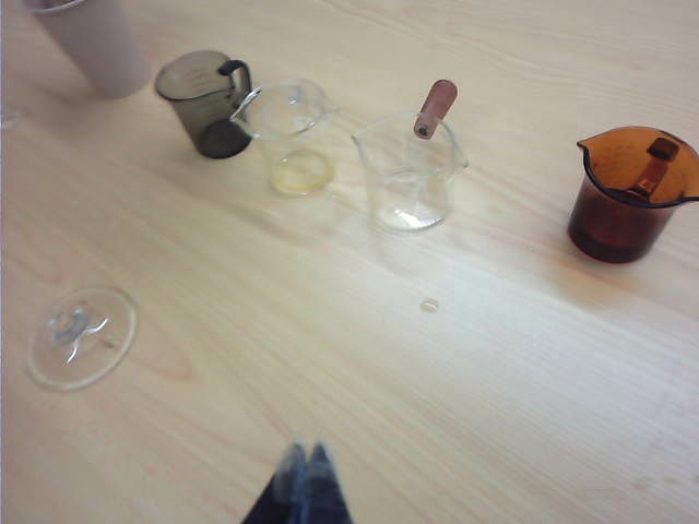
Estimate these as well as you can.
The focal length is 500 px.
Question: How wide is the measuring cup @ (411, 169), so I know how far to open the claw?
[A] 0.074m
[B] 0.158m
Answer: A

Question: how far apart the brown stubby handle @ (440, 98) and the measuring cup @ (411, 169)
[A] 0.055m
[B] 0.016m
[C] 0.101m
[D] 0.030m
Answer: A

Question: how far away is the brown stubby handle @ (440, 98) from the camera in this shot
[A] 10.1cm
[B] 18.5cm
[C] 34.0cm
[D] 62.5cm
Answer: C

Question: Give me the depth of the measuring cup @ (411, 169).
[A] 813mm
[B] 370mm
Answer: B

